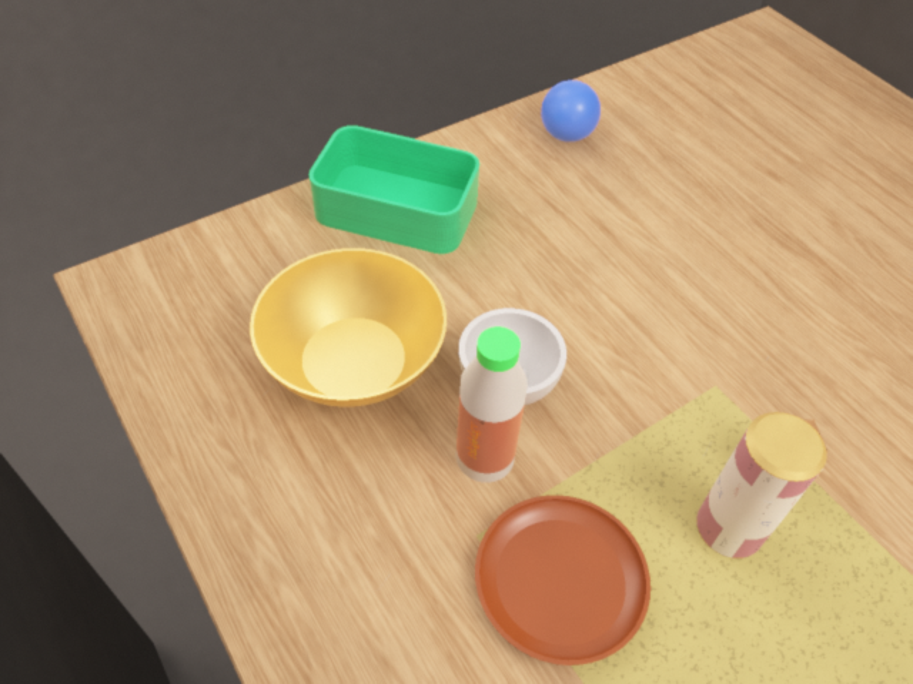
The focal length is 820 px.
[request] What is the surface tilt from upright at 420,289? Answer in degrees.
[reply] around 23 deg
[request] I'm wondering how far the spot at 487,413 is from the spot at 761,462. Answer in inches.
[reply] around 7.4 inches
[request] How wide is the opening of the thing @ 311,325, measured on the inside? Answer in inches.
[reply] around 6.3 inches
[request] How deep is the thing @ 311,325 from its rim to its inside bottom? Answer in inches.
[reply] around 2.2 inches
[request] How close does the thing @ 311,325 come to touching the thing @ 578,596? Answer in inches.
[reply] around 5.0 inches
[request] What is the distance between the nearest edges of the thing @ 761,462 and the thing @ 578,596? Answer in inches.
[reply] around 2.1 inches
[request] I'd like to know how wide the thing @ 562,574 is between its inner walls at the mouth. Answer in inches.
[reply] around 4.9 inches
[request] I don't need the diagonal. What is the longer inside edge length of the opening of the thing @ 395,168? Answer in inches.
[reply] around 5.9 inches
